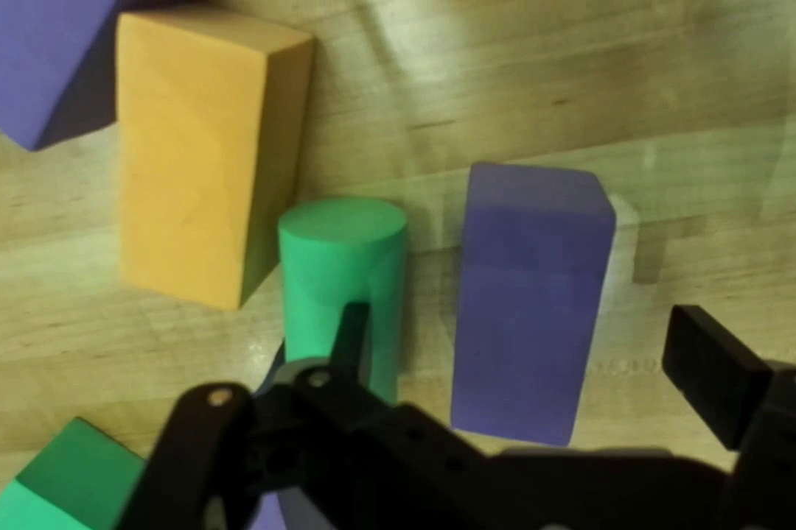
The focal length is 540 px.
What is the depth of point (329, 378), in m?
0.113
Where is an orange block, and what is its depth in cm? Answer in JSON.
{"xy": [192, 154], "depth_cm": 13.8}
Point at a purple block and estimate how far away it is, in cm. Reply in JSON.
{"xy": [532, 300], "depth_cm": 13.7}
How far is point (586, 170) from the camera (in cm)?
16.5
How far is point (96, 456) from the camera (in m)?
0.229
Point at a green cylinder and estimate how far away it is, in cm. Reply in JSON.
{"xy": [343, 266], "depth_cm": 14.5}
